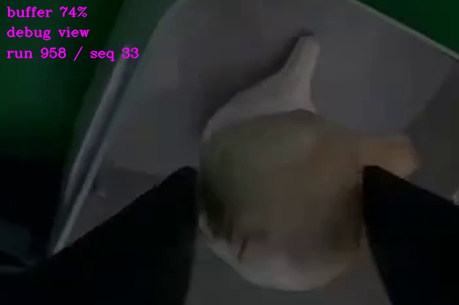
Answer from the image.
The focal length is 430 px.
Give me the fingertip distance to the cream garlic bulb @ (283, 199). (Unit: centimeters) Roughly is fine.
~1 cm
